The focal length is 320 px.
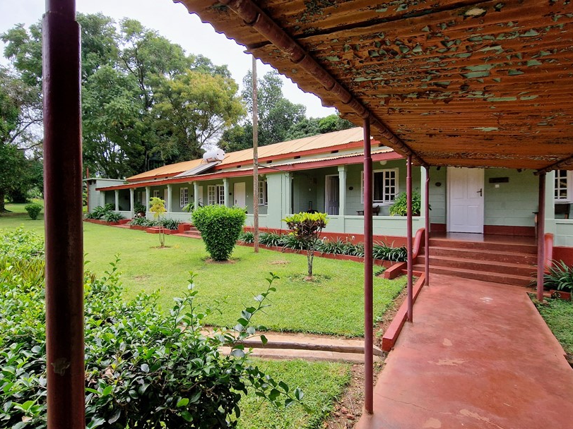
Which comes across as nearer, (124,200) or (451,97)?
(451,97)

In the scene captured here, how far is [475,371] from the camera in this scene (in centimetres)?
353

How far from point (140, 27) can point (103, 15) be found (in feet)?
12.0

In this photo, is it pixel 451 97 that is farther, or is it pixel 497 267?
pixel 497 267

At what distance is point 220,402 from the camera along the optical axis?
147cm

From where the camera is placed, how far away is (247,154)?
18.3 metres

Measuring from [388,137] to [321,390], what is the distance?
2.50m

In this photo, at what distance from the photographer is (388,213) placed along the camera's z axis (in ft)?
37.0

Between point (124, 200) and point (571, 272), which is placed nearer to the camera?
point (571, 272)

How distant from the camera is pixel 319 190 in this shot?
1403cm

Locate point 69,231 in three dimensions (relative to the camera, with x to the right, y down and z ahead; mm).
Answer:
(-581, 44, 811)

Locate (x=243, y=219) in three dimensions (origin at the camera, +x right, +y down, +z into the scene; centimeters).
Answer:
(-128, 13, 929)

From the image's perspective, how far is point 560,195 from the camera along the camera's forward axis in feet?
30.3

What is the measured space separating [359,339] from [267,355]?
48.0 inches

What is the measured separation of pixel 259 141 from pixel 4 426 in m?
33.8

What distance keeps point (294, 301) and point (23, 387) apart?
439 centimetres

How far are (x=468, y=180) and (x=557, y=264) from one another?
11.0 feet

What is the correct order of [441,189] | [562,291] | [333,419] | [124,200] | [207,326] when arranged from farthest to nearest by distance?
1. [124,200]
2. [441,189]
3. [562,291]
4. [207,326]
5. [333,419]

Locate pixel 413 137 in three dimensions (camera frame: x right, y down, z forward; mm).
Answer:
(1305, -801, 3526)

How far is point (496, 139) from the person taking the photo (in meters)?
3.39

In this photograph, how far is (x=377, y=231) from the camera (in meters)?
9.39

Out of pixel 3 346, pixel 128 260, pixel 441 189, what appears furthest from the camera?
pixel 441 189

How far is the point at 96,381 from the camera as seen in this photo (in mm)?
1507
